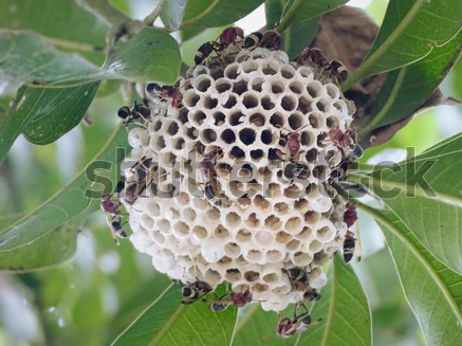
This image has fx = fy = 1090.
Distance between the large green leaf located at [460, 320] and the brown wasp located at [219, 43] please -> Around 0.117 metres.
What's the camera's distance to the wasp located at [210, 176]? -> Around 0.318 metres.
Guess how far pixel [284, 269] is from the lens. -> Around 0.340 metres.
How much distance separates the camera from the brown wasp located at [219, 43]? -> Around 0.338 metres.
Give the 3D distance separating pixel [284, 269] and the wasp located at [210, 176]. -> Around 0.043 metres.
